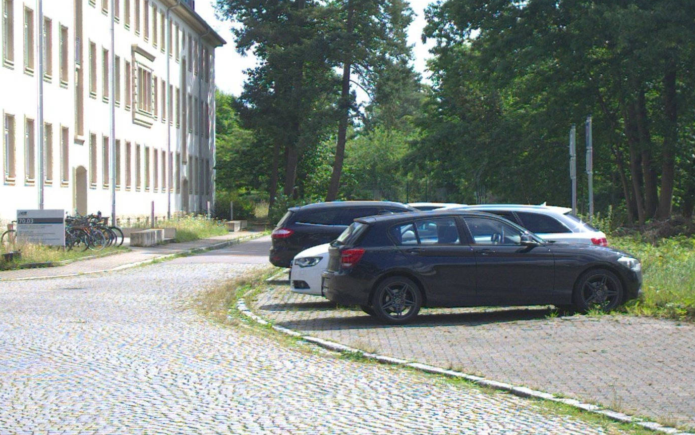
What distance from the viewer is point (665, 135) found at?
74887mm

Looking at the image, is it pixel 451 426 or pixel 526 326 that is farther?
pixel 526 326

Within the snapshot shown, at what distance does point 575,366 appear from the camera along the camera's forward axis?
16.9 meters

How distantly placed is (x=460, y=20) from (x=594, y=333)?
56263mm

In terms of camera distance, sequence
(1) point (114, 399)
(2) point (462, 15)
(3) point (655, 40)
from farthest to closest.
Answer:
(2) point (462, 15), (3) point (655, 40), (1) point (114, 399)

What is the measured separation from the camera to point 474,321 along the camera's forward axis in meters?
22.7

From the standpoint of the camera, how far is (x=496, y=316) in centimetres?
2336

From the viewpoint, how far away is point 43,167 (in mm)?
55601

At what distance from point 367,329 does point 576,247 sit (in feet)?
9.95

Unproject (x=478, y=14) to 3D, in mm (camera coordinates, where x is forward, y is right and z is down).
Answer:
(68169, 5141, -7897)

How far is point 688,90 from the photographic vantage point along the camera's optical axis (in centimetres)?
7161

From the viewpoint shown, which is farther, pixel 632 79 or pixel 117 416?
pixel 632 79

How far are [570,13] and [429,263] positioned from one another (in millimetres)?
44408

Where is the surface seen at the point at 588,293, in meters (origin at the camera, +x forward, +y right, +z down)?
(22.83, 3.17, 0.99)

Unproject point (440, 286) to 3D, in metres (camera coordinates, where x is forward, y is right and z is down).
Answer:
(22.50, 1.21, 0.89)

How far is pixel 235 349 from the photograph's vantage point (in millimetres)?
18257

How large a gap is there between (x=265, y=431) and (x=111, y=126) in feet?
188

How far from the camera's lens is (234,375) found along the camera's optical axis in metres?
15.3

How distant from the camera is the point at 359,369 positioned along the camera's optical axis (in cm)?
1618

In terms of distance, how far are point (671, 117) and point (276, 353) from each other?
2084 inches

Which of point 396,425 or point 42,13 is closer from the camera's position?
point 396,425

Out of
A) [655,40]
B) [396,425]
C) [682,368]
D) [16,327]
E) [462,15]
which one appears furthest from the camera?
[462,15]

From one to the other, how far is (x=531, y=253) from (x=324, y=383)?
837 cm
